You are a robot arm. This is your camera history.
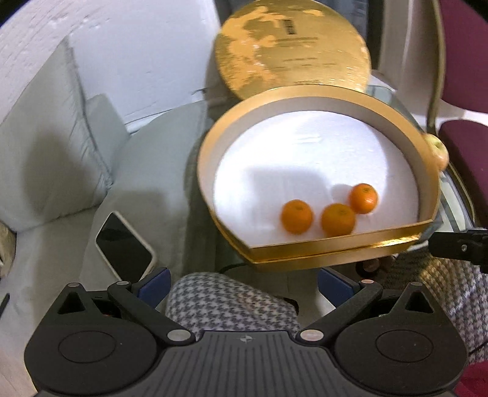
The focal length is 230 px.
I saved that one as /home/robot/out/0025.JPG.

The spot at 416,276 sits 31.7 centimetres from the camera.
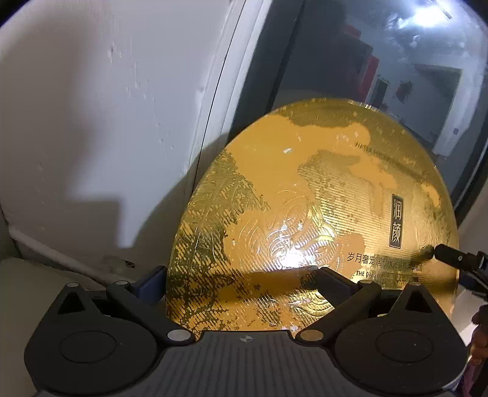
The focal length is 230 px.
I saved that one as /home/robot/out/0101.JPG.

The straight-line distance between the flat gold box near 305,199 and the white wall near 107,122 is 17.3 centimetres.
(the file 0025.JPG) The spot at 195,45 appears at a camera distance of 43.2 centimetres.
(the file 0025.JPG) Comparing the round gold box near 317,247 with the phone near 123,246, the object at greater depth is the phone.
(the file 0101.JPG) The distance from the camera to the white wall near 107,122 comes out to 15.2 centimetres.
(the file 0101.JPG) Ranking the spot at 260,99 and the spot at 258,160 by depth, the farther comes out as the spot at 260,99.
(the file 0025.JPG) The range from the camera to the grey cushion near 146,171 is 43.1 centimetres.
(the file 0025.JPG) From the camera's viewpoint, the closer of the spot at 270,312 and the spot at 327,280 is the spot at 327,280.
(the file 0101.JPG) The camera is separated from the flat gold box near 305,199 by 16.2 centimetres.
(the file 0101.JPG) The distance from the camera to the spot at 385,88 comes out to 23.9 centimetres.
